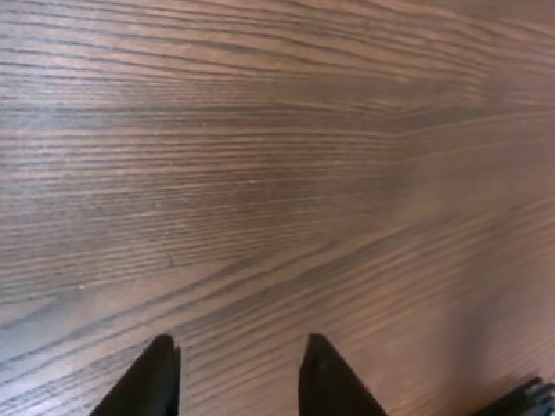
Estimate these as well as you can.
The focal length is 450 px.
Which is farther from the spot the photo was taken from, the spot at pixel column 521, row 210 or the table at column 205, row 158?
the spot at pixel column 521, row 210
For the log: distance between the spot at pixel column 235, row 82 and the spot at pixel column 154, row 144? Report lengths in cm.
around 6.1 centimeters
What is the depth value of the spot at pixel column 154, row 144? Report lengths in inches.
around 9.1 inches
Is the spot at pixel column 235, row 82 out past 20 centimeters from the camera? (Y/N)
Y
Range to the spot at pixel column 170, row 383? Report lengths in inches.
around 3.1 inches
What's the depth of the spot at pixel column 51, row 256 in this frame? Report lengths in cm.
around 20.8 centimeters
